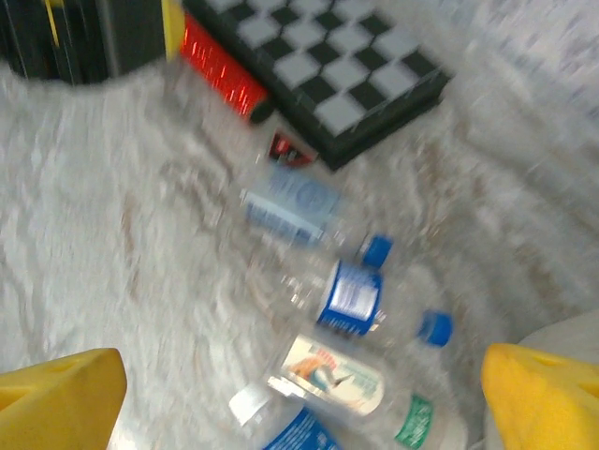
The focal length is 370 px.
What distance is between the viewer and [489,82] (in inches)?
18.41

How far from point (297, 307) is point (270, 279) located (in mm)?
38

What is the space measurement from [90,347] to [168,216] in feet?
0.478

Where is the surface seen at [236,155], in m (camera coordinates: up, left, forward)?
(0.081, 0.075, 0.423)

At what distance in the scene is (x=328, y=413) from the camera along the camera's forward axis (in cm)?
27.3

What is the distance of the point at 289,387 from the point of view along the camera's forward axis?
0.906 ft

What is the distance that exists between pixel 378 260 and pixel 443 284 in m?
0.083

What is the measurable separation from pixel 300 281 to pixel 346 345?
0.282 feet

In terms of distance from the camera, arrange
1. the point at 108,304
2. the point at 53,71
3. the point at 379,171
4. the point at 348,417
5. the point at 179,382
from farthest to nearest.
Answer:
the point at 379,171 > the point at 108,304 > the point at 179,382 > the point at 348,417 > the point at 53,71

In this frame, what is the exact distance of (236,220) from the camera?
391 mm

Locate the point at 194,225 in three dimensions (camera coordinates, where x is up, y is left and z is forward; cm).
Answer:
(0.0, 11.3, 38.8)

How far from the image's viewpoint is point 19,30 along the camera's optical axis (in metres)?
0.185

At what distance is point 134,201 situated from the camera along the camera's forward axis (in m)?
0.400

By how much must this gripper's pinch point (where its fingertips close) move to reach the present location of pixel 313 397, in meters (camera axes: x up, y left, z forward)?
(-0.094, -0.008, 0.180)

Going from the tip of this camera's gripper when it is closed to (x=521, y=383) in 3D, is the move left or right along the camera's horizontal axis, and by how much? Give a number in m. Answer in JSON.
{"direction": "right", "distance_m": 0.047}

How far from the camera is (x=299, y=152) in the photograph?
41.7 cm

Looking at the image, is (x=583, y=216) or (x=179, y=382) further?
(x=583, y=216)

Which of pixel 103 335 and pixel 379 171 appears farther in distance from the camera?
pixel 379 171

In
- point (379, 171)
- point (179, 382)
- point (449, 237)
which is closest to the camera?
point (179, 382)

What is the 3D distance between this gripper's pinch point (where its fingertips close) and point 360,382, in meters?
0.204

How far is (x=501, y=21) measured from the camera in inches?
19.30

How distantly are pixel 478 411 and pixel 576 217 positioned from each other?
235mm

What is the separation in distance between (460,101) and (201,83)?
328 mm

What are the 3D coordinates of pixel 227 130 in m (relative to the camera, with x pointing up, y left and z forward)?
(0.113, 0.087, 0.437)

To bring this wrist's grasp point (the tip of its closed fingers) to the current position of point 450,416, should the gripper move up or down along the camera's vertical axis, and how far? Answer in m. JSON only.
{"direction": "down", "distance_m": 0.113}

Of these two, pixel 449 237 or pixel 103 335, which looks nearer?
pixel 103 335

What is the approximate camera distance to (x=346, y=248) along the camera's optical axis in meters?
0.379
